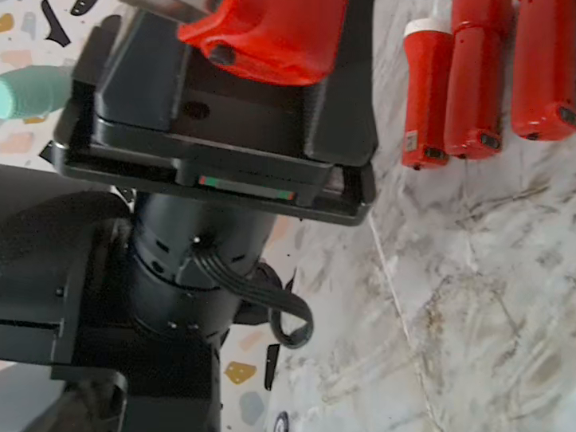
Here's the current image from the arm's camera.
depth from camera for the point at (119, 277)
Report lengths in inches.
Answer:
9.7 in
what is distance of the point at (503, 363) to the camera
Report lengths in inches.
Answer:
12.9 in
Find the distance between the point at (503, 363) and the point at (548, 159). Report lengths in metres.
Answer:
0.119 m
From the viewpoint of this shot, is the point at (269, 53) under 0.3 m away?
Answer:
yes
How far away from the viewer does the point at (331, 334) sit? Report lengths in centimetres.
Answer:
58.0 cm
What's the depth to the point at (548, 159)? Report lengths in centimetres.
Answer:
31.7 cm
